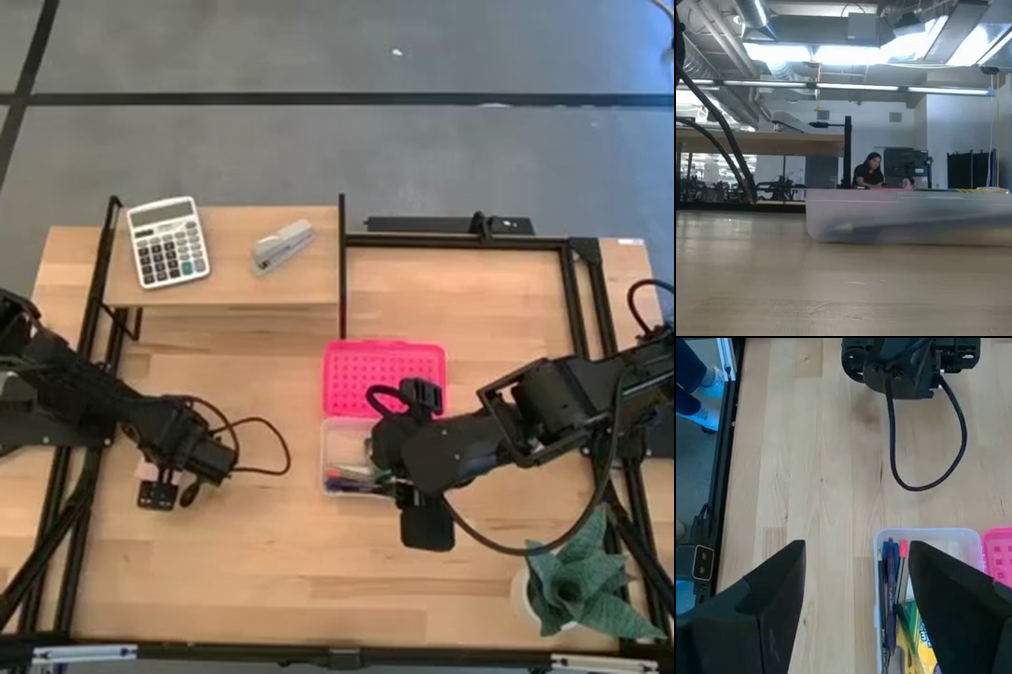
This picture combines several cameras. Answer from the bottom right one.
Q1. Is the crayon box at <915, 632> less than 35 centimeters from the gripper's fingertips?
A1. Yes

